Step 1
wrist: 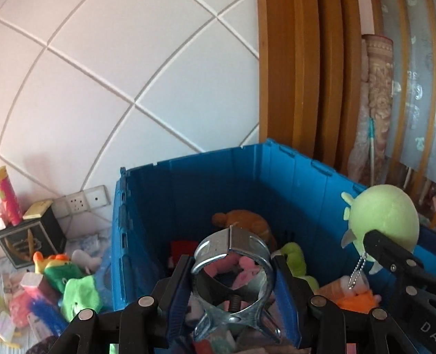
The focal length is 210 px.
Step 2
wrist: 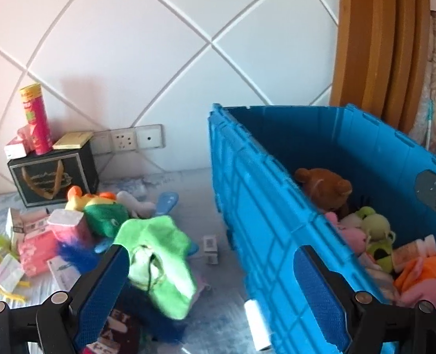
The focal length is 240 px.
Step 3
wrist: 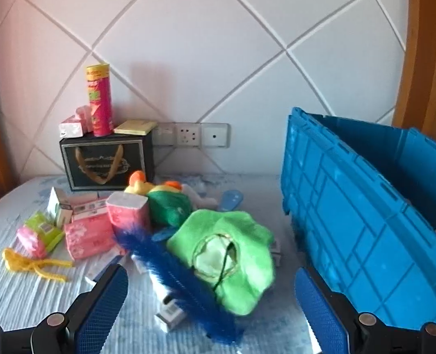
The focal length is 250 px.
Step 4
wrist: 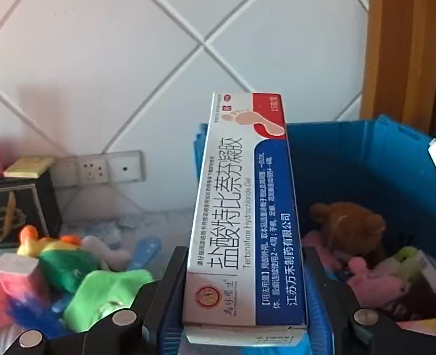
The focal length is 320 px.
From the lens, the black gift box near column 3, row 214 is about 65cm away.
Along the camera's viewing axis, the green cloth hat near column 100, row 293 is 44cm out.
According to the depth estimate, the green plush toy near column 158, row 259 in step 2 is 38cm from the camera.
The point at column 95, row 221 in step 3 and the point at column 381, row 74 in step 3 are 102cm apart.
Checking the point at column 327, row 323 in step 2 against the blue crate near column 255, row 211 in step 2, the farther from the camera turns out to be the blue crate near column 255, row 211 in step 2.
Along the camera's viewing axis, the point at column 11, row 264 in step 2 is 40cm out.
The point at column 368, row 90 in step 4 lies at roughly 78cm from the camera.
